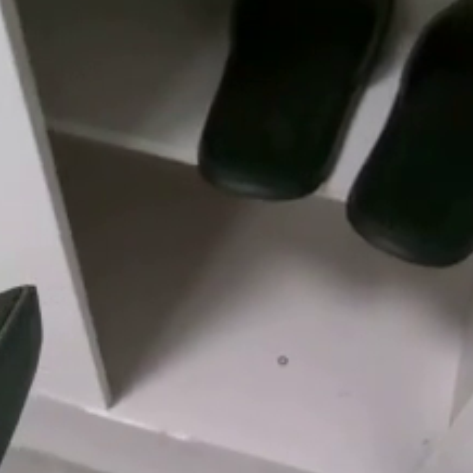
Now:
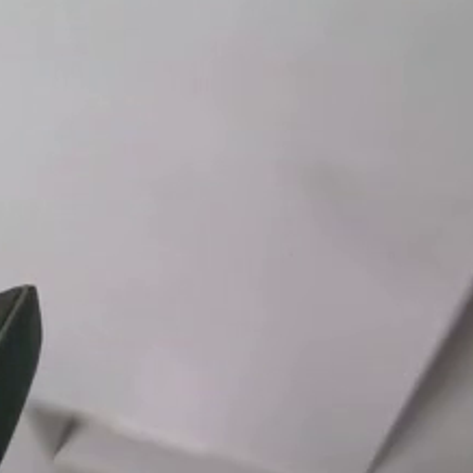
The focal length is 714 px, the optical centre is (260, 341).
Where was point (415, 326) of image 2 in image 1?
[33, 219]
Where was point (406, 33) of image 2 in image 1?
out of view
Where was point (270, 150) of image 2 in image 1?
out of view
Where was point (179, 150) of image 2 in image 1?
out of view
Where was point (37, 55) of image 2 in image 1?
out of view
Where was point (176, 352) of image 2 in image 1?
out of view
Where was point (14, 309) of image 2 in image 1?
on the gripper
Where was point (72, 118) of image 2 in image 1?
out of view
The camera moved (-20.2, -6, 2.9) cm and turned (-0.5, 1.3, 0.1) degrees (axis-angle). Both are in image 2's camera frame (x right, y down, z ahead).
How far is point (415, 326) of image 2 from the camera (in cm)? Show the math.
In image 1: (33, 219)
Lens distortion: small
Corrected for the turn = (33, 219) rotated by (0.5, -1.3, -0.1) degrees = (14, 212)
Shift in x = 14 − 415 = -401 px
Pixels from centre = 14 − 260 = -246 px
Depth = (focal length × move right − pixels from centre × move ahead) ÷ shift = (714 × (-20.2) − (-246) × 2.9) ÷ (-401) = (-14422.8 − (-713.4)) ÷ (-401) = -13709.4 ÷ (-401) = 34.2 cm
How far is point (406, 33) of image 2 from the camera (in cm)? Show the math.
In image 1: out of view, so can't triangulate
Depth ≈ 21.9 cm
